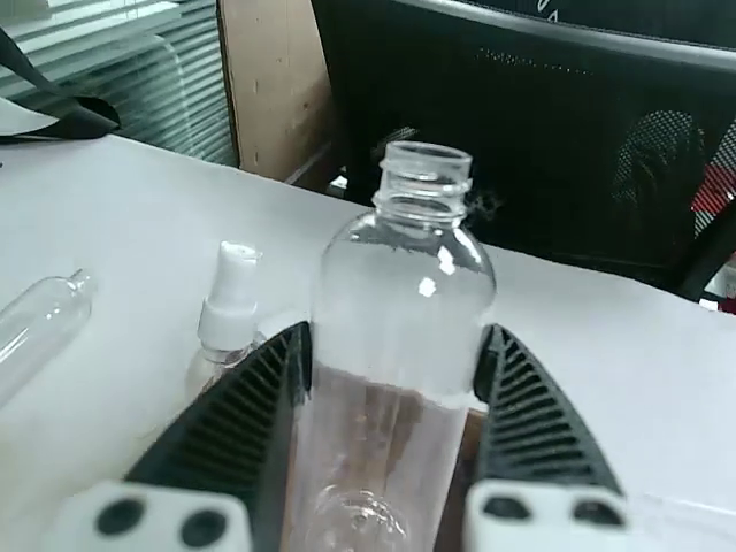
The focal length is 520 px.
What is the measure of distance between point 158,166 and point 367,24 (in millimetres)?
260

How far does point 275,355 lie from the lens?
0.381 ft

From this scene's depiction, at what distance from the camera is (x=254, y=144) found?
112.2 centimetres

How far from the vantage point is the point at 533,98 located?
428mm

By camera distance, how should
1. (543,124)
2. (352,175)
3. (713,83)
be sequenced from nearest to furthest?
1. (713,83)
2. (543,124)
3. (352,175)

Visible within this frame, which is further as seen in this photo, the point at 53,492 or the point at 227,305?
the point at 53,492

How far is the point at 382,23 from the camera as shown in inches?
17.07

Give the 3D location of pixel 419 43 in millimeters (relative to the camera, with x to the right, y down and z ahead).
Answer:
(33, -193, 431)

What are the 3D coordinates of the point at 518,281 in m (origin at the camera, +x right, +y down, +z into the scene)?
(0.119, 0.004, 0.444)

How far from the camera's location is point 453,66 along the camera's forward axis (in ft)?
1.429

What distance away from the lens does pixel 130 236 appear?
454mm

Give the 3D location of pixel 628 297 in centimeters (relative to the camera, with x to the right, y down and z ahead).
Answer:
(21.0, 1.8, 43.8)

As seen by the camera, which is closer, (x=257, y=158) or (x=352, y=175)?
(x=352, y=175)

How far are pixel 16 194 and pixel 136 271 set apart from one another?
175 millimetres

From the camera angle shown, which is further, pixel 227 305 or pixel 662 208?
pixel 662 208

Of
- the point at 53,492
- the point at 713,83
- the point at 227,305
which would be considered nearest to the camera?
the point at 227,305

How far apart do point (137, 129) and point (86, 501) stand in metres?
0.967

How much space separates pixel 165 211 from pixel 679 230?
482 millimetres

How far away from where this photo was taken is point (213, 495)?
7.7 cm

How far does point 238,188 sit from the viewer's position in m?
0.524

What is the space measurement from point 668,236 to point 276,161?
0.922m

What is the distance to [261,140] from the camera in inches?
44.96
